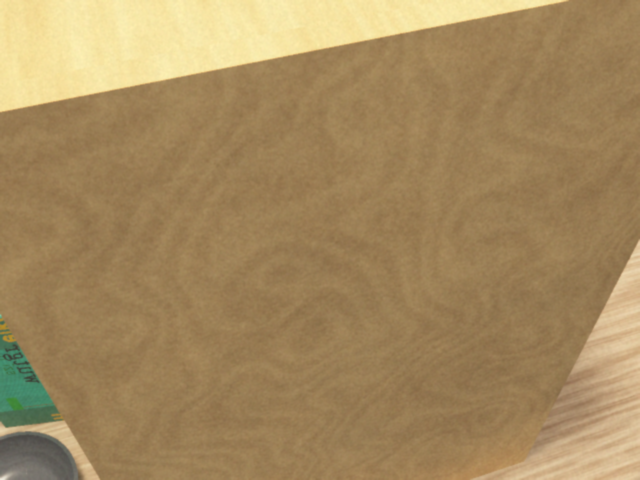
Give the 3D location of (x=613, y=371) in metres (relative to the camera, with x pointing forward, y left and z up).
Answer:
(0.628, -0.253, -0.113)

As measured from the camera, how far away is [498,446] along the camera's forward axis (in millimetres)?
531

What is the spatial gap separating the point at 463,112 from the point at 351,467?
29.0 centimetres

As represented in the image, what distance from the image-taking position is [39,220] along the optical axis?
23.3 cm

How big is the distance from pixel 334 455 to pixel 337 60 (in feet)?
0.96

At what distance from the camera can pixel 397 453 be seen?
0.48m

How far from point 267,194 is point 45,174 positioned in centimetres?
7.4

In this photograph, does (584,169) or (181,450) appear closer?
(584,169)

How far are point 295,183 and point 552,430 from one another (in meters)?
0.43

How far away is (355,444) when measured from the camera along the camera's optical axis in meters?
0.45

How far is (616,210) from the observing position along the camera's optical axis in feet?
1.11

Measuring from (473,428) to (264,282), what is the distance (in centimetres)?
25.5

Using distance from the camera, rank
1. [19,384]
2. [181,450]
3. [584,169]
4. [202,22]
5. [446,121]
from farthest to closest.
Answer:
[19,384] → [181,450] → [584,169] → [446,121] → [202,22]

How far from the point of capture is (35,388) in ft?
1.82

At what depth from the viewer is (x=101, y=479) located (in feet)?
1.24

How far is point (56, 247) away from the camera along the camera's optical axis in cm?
24.4

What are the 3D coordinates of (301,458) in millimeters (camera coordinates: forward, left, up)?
(436, 11, -131)

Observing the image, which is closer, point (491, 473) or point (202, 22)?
point (202, 22)

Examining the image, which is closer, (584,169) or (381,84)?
(381,84)

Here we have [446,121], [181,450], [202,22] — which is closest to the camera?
[202,22]

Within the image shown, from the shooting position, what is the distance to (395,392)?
0.41m

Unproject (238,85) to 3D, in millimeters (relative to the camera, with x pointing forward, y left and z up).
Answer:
(218, 24, 46)

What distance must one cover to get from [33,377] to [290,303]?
1.037 feet
